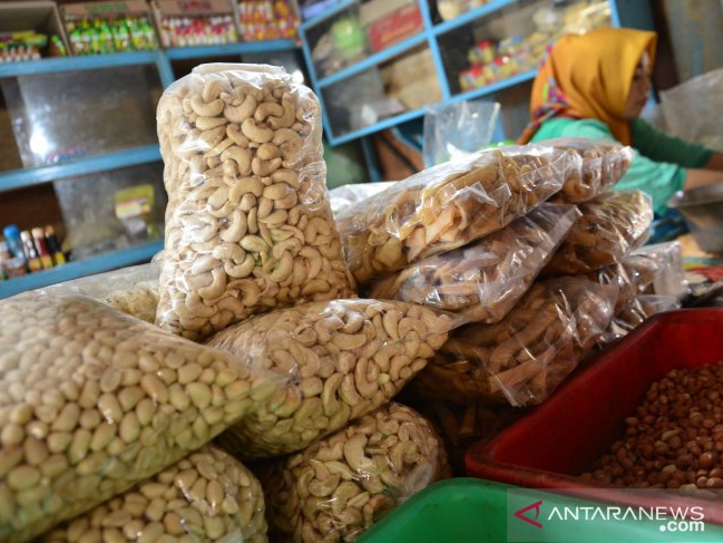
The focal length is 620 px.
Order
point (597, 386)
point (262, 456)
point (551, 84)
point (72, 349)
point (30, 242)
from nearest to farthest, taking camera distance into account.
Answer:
point (72, 349), point (262, 456), point (597, 386), point (551, 84), point (30, 242)

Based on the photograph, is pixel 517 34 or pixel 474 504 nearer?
pixel 474 504

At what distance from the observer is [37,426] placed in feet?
1.59

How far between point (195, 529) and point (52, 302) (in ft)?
0.96

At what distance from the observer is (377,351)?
704mm

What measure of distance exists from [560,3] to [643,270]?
2.41 metres

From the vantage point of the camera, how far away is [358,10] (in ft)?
13.2

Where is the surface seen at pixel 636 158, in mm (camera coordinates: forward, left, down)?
(2166, -976, -399)

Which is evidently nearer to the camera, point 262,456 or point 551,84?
point 262,456

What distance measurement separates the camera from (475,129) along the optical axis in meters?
2.82

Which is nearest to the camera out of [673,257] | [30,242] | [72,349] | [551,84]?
[72,349]

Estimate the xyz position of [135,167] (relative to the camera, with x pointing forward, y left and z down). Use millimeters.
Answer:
(3782, 1374, -630)

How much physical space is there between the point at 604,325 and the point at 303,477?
0.54m

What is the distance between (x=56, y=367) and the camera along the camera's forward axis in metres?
0.53

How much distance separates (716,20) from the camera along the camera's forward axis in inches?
109

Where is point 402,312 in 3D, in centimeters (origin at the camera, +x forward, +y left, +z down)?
(75, -5, 5)

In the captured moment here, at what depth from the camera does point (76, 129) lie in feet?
11.6

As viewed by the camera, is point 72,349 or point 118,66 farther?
point 118,66

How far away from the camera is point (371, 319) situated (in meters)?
0.73

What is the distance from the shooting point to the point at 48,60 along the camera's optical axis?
3318 mm

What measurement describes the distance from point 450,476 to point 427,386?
0.43ft

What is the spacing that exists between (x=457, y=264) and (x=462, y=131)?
84.7 inches

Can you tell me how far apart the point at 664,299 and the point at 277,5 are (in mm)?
3852
